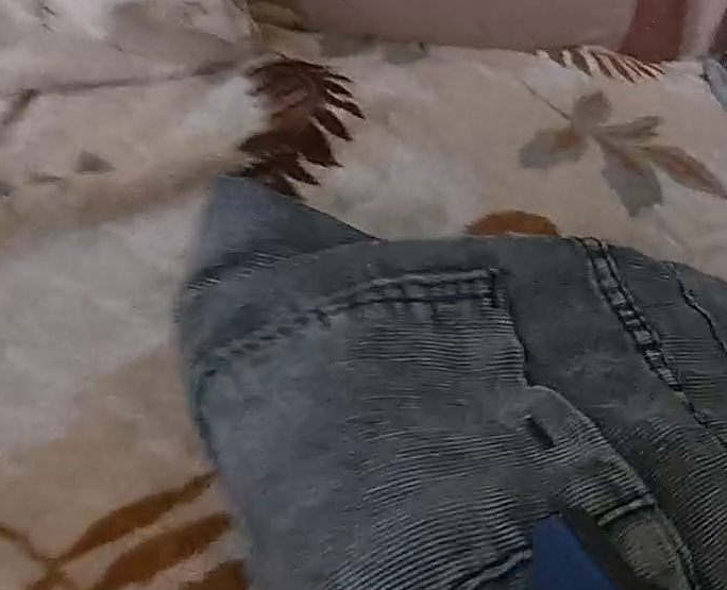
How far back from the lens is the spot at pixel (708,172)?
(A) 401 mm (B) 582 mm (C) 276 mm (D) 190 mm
A
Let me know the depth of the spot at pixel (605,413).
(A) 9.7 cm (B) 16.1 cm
B
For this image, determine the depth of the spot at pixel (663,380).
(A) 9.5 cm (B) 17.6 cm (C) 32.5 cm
B
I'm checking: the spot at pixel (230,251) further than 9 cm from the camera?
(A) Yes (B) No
A
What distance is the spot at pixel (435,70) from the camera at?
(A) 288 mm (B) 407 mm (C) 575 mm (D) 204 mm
B
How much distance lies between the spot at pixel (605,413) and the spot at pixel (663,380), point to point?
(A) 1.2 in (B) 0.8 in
A
